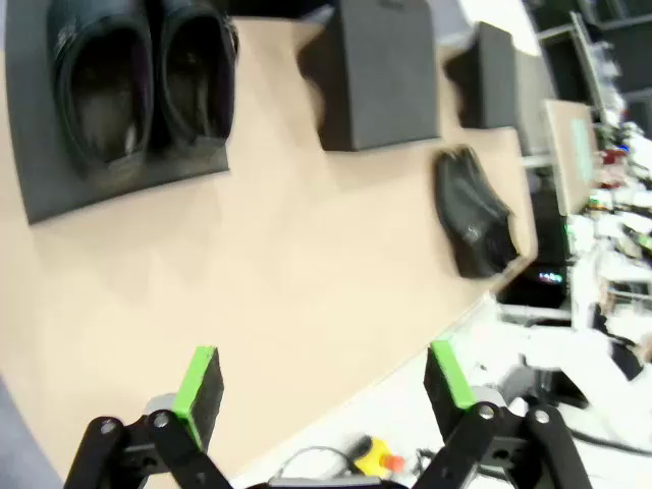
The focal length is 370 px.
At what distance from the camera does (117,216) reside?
0.35 m

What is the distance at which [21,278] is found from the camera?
0.28 m

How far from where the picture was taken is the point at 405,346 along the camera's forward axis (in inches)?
24.32

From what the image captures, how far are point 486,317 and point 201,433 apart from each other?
1.03 meters

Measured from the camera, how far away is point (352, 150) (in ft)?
1.56

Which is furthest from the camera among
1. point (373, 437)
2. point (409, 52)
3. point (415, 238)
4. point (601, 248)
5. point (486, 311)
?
point (601, 248)

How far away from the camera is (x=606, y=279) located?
2.15m

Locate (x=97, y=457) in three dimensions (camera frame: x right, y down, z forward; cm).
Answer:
(-6.4, 5.8, 7.7)

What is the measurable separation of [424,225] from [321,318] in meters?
0.27

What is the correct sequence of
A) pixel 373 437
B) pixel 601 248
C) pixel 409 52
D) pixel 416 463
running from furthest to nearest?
pixel 601 248
pixel 416 463
pixel 373 437
pixel 409 52

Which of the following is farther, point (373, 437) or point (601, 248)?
point (601, 248)

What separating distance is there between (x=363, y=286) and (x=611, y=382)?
2.204ft

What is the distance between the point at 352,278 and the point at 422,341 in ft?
0.69

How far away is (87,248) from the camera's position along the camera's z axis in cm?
32.9

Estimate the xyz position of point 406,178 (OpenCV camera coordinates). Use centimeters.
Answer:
(14.3, -12.5, 62.8)

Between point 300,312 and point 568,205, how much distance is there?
1.64 metres

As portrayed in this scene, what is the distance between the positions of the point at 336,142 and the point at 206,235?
0.719ft

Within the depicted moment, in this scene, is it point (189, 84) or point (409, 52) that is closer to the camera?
point (189, 84)

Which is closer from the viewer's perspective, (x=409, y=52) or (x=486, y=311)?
(x=409, y=52)

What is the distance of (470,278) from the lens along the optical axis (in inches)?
28.46

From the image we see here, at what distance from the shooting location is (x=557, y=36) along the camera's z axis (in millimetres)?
3023

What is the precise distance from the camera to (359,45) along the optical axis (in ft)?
1.43

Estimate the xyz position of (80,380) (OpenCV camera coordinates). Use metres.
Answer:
(-0.259, 0.138, 0.315)
